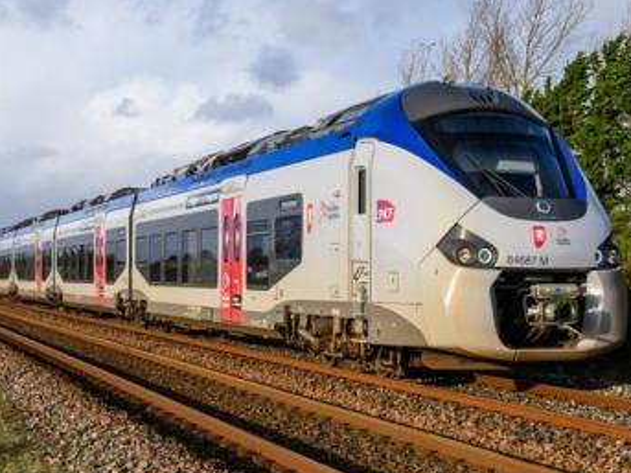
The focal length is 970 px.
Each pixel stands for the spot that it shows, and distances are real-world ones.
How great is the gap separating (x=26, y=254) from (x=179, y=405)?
93.2 feet

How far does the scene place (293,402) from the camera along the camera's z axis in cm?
1144

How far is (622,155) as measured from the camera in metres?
36.8

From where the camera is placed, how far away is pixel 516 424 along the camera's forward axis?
9778mm

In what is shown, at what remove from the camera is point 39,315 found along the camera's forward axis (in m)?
33.3

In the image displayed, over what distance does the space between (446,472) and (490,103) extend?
535 cm

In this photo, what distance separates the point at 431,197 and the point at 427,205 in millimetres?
94

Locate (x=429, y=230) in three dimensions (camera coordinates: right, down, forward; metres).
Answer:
(1.30, -0.06, 10.94)

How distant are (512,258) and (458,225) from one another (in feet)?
2.30

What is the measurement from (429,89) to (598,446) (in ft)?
17.0

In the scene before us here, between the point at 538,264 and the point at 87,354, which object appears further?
the point at 87,354

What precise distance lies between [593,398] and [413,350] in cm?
252

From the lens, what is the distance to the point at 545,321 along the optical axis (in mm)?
10715

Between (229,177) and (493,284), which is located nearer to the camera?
(493,284)

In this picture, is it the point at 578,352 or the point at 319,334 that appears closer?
the point at 578,352

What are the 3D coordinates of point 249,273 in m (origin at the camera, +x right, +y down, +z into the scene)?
(-1.05, 0.59, 15.61)

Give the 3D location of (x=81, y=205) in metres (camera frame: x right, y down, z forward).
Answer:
(-7.25, -0.96, 30.68)

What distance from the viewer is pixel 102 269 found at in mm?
26408

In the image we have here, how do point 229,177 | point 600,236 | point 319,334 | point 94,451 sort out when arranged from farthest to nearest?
point 229,177, point 319,334, point 600,236, point 94,451

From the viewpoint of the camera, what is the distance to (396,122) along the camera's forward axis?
38.5 feet

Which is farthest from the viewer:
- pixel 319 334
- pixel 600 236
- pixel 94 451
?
pixel 319 334

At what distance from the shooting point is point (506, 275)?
35.3 feet

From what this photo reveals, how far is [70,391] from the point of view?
1360 centimetres
